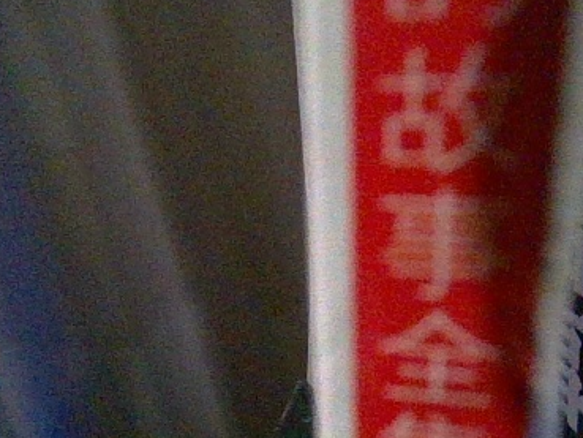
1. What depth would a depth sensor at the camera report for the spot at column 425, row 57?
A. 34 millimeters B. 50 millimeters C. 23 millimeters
B. 50 millimeters
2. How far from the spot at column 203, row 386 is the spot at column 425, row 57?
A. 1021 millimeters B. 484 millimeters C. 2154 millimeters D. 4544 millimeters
B. 484 millimeters
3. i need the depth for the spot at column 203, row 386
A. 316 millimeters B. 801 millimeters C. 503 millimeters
C. 503 millimeters
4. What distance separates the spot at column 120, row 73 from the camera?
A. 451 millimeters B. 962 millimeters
A. 451 millimeters
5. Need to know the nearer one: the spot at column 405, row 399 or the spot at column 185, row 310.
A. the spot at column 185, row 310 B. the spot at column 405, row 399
B. the spot at column 405, row 399
